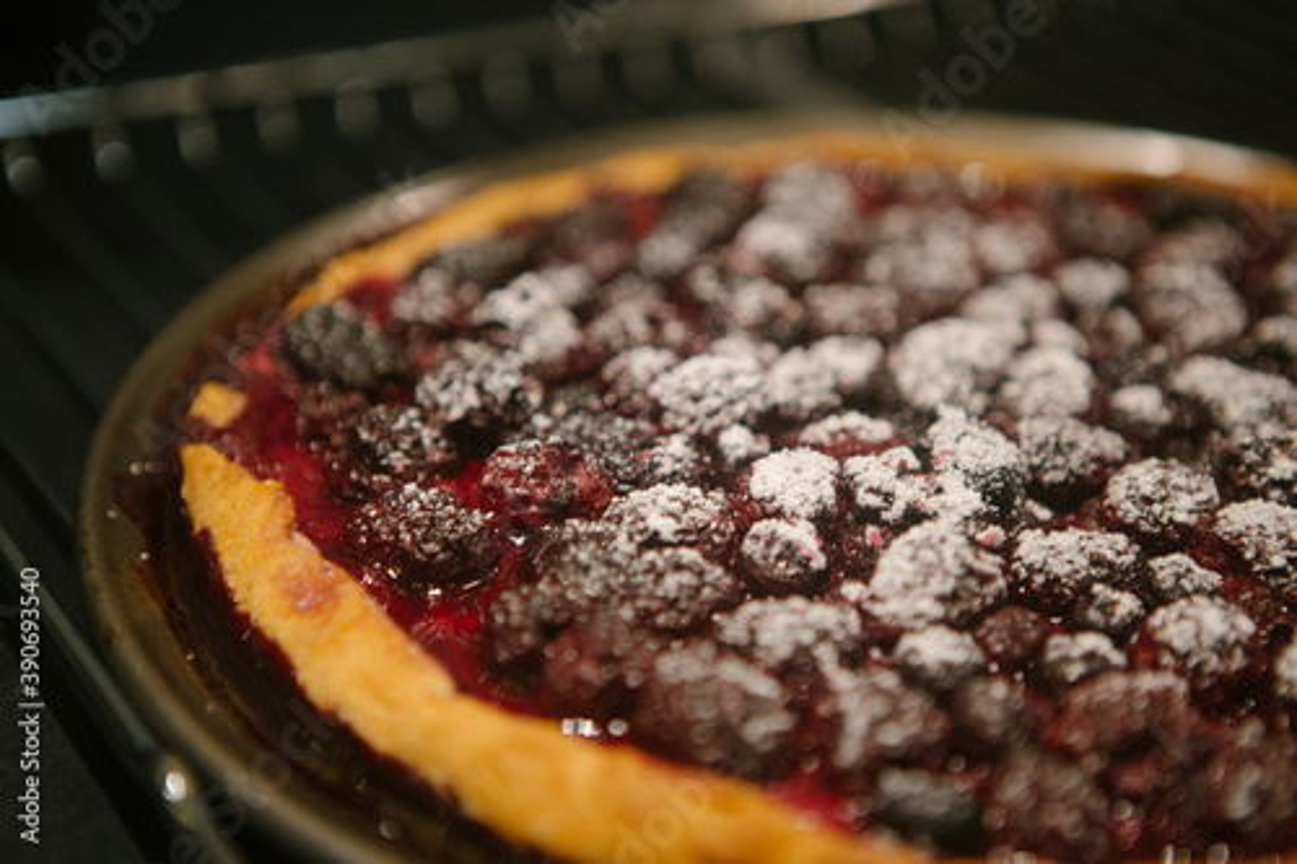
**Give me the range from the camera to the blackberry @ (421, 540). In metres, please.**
Roughly 0.254m from the viewpoint.

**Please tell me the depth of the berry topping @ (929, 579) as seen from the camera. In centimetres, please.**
24.6cm, roughly.

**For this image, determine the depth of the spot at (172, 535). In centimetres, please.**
The camera is 26.9cm from the spot at (172, 535).

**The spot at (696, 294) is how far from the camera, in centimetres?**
30.5cm.

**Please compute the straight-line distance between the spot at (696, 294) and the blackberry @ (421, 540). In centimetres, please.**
Best guess: 7.5cm.

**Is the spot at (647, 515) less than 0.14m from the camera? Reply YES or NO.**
NO

